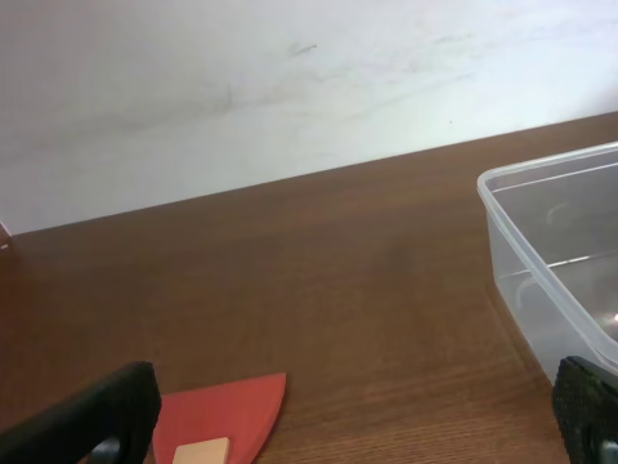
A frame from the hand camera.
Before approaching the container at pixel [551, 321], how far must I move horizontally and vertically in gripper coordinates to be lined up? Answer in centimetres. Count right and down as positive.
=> (10.9, 7.7)
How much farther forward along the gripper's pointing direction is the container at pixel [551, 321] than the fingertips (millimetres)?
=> 120
